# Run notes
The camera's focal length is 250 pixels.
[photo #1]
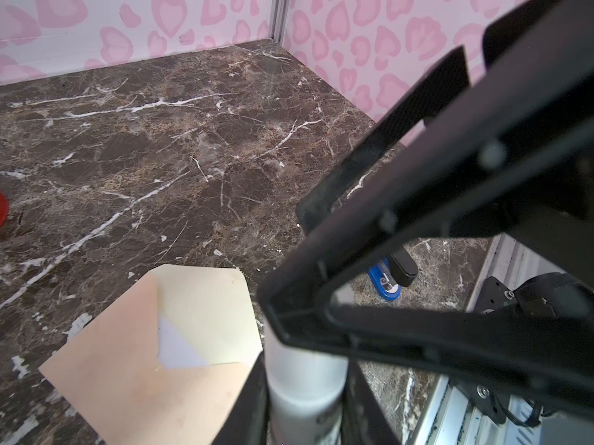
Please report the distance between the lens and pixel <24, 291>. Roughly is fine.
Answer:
approximately 10 in
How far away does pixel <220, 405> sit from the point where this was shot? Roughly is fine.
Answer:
approximately 10 in
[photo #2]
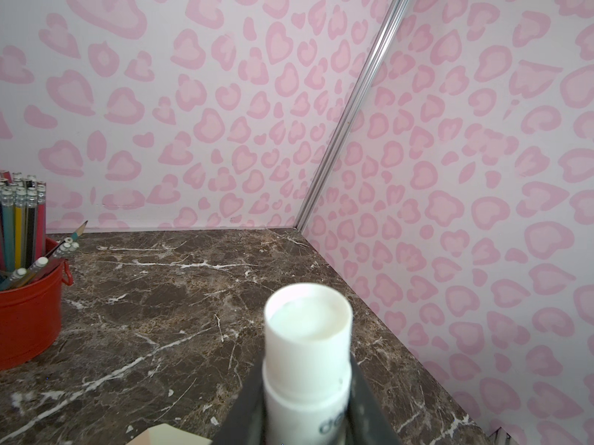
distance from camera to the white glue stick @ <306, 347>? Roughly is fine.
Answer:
approximately 2 in
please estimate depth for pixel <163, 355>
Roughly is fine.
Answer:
approximately 15 in
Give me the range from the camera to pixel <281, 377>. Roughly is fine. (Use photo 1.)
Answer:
approximately 3 in
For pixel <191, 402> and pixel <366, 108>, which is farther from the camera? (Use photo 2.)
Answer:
pixel <366, 108>
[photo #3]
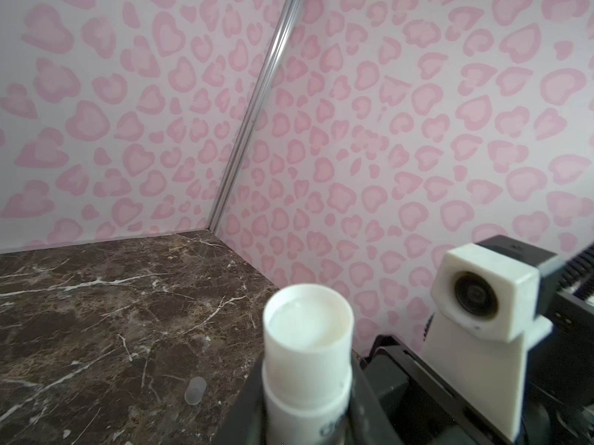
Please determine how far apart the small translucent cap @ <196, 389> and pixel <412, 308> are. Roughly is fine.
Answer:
approximately 21 in
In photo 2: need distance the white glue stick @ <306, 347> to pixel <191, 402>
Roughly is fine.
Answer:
approximately 15 in
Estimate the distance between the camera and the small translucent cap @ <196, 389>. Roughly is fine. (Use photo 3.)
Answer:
approximately 16 in
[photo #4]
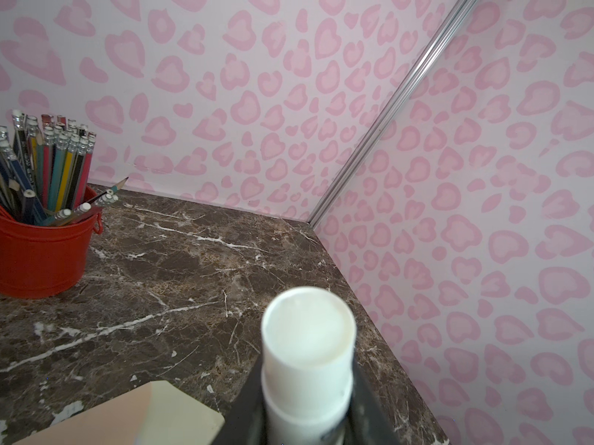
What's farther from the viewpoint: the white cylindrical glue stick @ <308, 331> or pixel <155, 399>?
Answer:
pixel <155, 399>
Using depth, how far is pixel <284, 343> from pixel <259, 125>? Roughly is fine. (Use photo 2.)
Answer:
approximately 26 in
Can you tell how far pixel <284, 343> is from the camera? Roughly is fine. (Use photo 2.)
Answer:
approximately 2 in
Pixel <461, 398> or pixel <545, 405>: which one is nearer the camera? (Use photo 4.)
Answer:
pixel <545, 405>
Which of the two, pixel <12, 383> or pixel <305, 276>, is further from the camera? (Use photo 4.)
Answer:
pixel <305, 276>
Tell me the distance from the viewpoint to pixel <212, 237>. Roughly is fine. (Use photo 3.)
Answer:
approximately 33 in
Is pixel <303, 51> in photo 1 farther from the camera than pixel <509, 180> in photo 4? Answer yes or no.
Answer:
yes
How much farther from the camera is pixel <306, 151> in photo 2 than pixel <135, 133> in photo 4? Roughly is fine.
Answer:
11 in
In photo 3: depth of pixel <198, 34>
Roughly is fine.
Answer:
approximately 23 in
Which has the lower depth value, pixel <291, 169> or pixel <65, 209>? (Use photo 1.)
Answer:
pixel <65, 209>
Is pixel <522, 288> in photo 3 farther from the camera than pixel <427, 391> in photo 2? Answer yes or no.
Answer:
no
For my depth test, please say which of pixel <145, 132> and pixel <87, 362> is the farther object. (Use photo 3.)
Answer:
pixel <145, 132>
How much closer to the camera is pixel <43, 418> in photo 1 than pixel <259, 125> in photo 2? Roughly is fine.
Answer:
17 in
